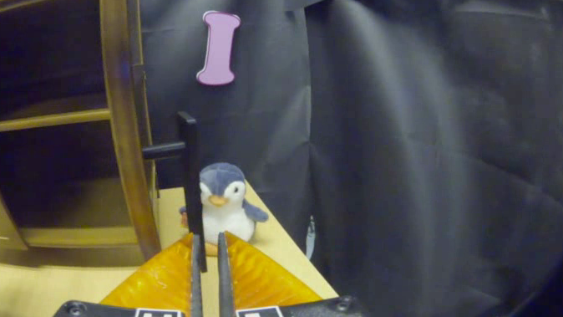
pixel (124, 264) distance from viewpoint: 52 cm
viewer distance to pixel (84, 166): 68 cm
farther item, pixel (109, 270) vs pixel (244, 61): pixel (244, 61)
